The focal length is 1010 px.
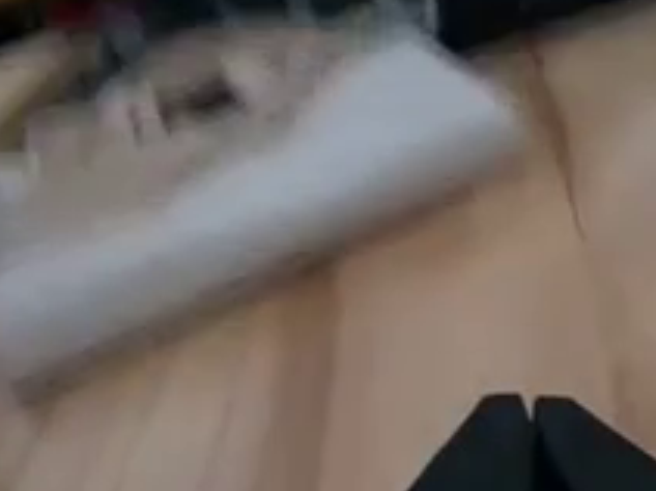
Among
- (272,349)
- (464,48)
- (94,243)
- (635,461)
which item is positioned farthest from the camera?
(464,48)

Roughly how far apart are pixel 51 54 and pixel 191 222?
0.62m

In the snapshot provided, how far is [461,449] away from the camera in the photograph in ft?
0.29

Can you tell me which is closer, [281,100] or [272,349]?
[272,349]

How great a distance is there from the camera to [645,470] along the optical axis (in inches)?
3.26

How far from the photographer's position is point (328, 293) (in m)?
0.49

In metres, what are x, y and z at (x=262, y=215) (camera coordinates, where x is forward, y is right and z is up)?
(0.518, -0.031, 0.015)

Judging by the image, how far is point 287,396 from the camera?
0.42m

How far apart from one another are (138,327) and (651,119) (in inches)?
11.09

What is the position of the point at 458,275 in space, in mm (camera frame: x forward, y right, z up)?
(455, 60, -14)

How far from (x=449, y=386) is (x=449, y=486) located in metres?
0.31

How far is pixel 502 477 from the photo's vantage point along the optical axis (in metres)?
0.08

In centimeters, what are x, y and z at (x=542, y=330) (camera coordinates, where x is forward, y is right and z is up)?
(39.2, 8.5, -3.4)

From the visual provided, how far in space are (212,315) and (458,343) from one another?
15.3 cm

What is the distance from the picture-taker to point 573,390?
354mm

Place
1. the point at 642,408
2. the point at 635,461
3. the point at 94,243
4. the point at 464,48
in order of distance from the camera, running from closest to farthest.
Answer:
the point at 635,461, the point at 642,408, the point at 94,243, the point at 464,48

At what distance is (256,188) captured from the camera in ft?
1.82

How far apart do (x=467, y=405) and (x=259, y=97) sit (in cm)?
39.9

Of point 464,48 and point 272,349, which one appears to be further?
point 464,48

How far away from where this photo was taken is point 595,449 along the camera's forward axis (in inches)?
3.47

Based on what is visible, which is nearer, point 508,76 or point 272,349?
point 272,349

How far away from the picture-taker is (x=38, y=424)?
19.21 inches

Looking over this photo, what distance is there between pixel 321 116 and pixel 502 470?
540 millimetres
